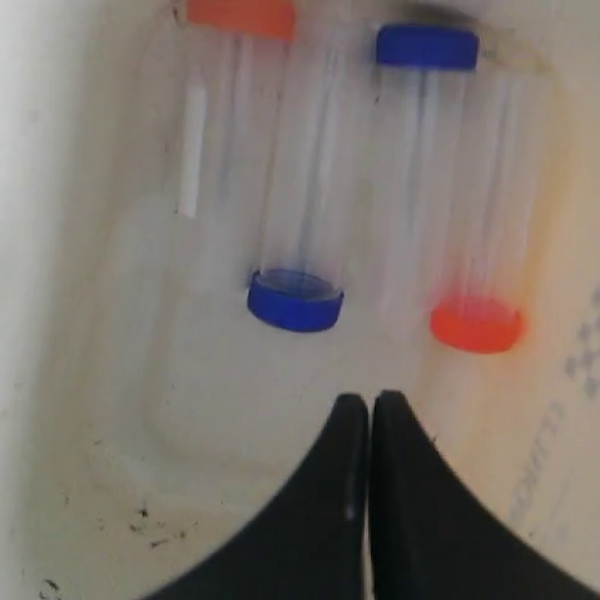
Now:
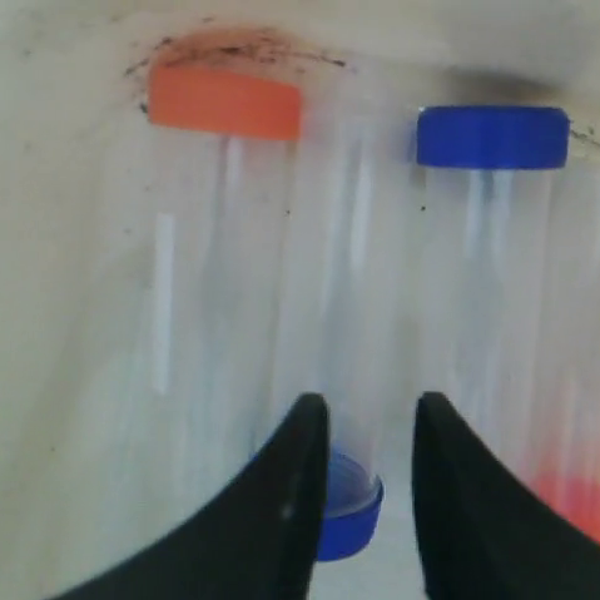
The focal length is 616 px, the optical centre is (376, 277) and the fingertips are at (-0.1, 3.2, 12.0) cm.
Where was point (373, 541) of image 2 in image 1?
[337, 324]
